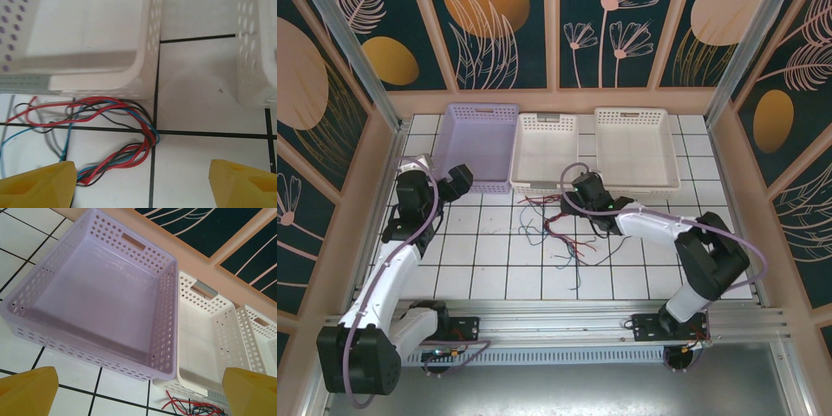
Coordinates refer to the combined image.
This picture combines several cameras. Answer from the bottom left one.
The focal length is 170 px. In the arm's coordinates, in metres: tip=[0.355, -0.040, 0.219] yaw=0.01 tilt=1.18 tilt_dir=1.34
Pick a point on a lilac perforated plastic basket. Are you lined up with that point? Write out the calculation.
Lilac perforated plastic basket: pixel (166, 316)
Where the gripper would land, going straight down: (64, 415)
Error right in the image ~ 0.152 m
Error up in the image ~ 0.189 m
Image right, in the arm's axes = (cos(yaw), sin(yaw)) = (cos(0.01), sin(0.01)) = (1.000, 0.010)
Image up, in the arm's axes = (-sin(yaw), cos(yaw)) = (-0.010, 1.000)
Move = error right * image right + error up * image up = 0.152 * (1.000, 0.010) + 0.189 * (-0.010, 1.000) = (0.150, 0.191) m
Target = tip + move = (0.355, -0.040) + (0.150, 0.191) = (0.505, 0.151) m
Distance to move = sqrt(0.150**2 + 0.191**2) = 0.243 m
Lined up (within 0.02 m)? 0.243 >= 0.02, so no
